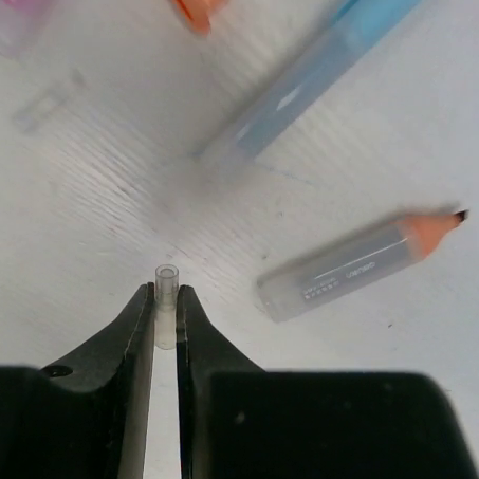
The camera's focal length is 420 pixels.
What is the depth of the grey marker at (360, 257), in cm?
19.9
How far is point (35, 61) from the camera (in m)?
0.174
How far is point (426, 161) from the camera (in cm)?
19.0
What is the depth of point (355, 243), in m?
0.201
